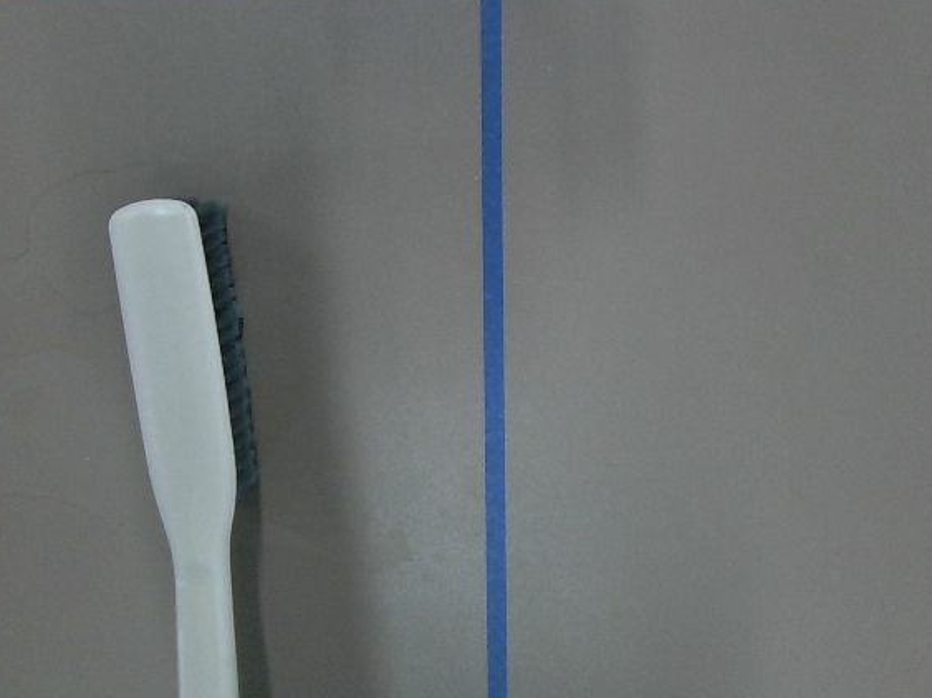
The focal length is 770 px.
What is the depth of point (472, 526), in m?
0.383
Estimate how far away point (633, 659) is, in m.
0.388
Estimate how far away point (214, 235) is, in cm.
36.7
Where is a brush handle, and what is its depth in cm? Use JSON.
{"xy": [207, 672], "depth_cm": 32.6}
